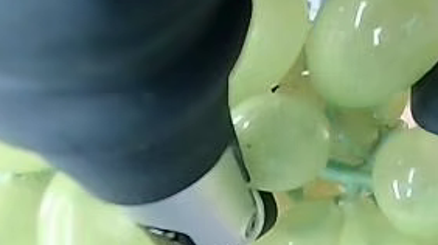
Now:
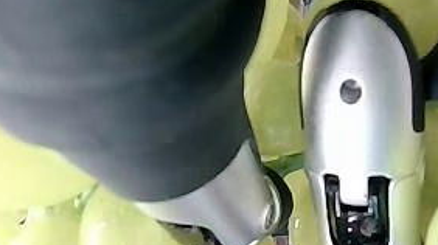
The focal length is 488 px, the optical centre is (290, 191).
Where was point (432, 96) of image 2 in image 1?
on the gripper
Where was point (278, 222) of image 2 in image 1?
on the gripper
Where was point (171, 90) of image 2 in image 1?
on the gripper
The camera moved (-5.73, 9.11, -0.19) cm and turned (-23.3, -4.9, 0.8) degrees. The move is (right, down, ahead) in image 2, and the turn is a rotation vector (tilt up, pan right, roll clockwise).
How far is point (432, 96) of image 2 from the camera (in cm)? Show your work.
Same point in image 1: it moves with the camera, so can't triangulate
Depth by eye ≈ 9.9 cm
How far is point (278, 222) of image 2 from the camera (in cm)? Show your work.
Same point in image 1: it moves with the camera, so can't triangulate
Depth by eye ≈ 10.1 cm
